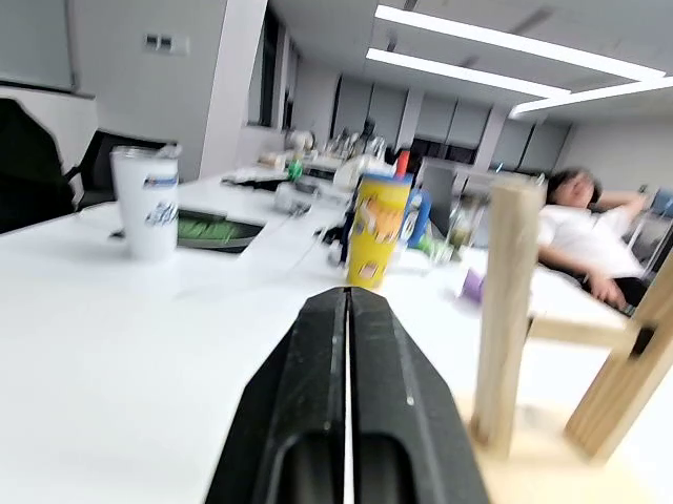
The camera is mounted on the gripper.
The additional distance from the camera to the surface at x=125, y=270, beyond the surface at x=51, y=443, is 25.0 centimeters.
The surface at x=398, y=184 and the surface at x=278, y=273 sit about 25.3 centimeters from each other.
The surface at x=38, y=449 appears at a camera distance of 21.5 centimeters.
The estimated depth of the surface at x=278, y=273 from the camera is 56.1 centimeters.
